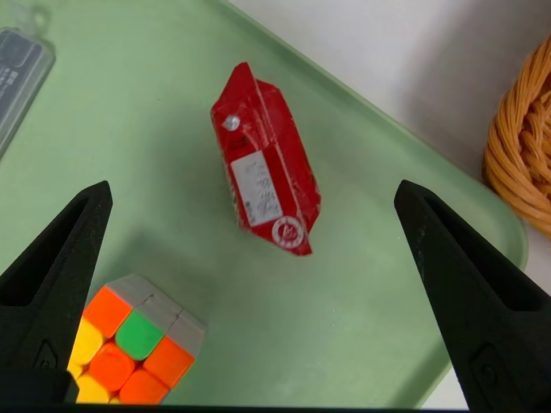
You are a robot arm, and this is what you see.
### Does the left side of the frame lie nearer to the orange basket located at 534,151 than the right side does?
no

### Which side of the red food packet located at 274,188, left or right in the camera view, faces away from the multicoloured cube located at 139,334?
right

